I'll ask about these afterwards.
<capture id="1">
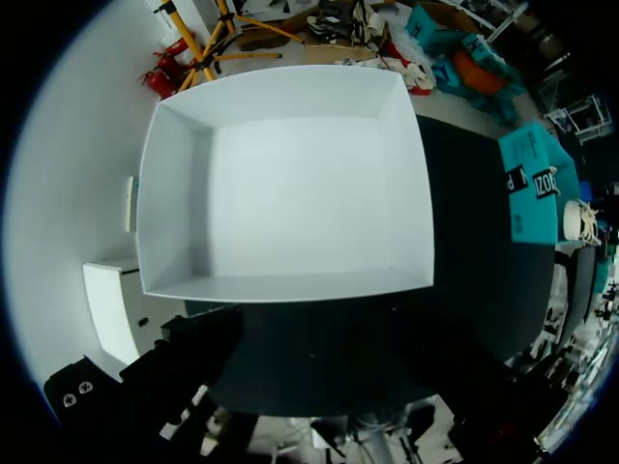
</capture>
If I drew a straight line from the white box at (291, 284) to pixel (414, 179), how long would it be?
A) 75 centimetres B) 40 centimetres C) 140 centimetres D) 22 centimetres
D
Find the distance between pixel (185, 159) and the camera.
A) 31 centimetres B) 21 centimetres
A
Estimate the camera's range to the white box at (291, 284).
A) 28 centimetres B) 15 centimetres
A
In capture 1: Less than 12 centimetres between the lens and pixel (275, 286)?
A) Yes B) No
B
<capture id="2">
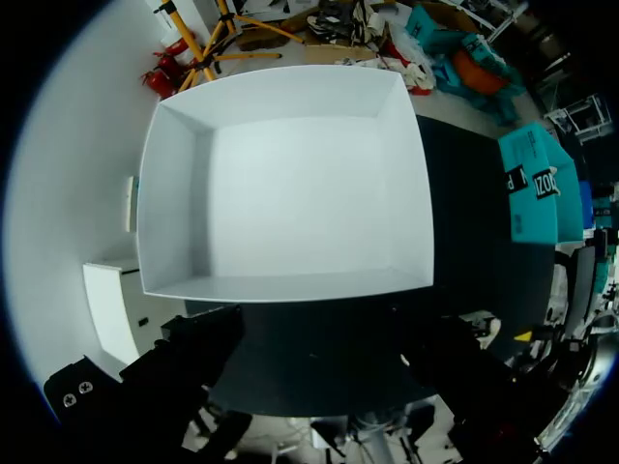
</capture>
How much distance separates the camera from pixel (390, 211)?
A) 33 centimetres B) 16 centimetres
A
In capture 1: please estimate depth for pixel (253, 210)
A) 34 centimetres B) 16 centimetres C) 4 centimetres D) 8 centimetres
A
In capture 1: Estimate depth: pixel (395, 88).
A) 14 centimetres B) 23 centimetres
B
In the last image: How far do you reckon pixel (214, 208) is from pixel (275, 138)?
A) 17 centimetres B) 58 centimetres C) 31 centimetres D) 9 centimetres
A
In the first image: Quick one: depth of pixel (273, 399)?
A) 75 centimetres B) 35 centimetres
B
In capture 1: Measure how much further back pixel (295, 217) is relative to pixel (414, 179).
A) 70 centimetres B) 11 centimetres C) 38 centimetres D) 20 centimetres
B
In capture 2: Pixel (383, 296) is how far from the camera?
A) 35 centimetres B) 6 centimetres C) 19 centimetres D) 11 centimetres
A
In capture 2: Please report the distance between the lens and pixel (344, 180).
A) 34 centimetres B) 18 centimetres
A
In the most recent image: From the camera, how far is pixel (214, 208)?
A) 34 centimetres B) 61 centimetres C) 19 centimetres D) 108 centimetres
A
